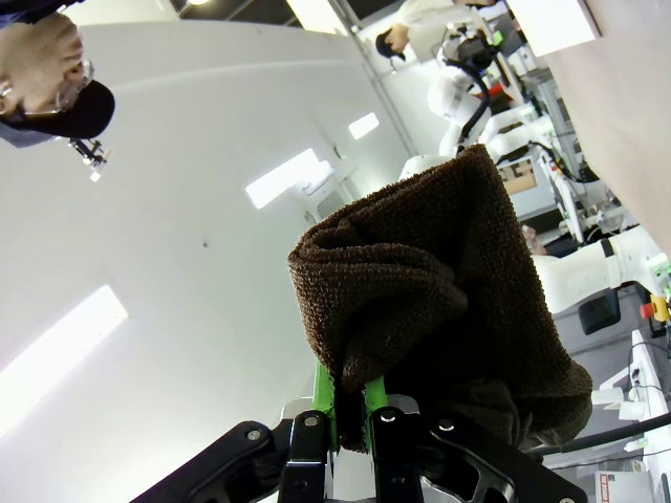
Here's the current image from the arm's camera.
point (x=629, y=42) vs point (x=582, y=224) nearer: point (x=629, y=42)
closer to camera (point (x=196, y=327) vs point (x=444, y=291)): point (x=444, y=291)
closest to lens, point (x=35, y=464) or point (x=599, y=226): point (x=35, y=464)
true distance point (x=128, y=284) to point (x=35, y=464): 0.96 m
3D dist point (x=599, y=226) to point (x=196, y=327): 2.54 m
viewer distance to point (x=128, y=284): 1.63 m
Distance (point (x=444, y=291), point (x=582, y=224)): 2.63 m
